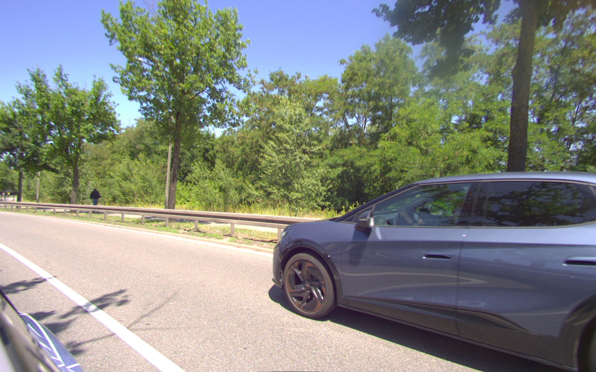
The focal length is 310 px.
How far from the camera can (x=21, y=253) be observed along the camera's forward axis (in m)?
7.50

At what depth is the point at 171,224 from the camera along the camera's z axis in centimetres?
1305

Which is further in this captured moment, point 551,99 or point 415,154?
point 551,99

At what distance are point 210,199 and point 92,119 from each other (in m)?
9.65

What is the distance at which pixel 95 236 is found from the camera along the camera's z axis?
1028cm

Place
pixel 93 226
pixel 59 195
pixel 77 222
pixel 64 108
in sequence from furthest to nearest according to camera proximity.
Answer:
pixel 59 195 → pixel 64 108 → pixel 77 222 → pixel 93 226

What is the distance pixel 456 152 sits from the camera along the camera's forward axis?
13.7 m

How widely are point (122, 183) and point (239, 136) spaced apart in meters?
13.6

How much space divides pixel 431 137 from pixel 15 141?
32.1m

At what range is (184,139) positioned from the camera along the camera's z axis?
1600 cm

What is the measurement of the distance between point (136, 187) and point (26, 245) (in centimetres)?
2582

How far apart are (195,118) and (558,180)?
1286cm

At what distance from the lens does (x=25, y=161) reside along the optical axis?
29.3m

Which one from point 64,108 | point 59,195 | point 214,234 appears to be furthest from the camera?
point 59,195

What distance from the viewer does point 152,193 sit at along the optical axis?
28.8 m

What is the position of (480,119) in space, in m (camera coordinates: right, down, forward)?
(9.57, -3.28, 15.88)

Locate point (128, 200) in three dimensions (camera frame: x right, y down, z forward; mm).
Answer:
(-16767, 1500, 31491)

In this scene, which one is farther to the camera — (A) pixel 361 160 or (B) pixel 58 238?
(A) pixel 361 160

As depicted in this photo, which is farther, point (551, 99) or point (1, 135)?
point (1, 135)

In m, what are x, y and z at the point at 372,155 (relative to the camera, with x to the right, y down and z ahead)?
(4.99, -1.83, 19.40)

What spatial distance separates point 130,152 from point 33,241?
30.7 metres

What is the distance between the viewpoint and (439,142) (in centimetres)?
1611

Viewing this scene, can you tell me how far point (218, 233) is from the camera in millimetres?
10216
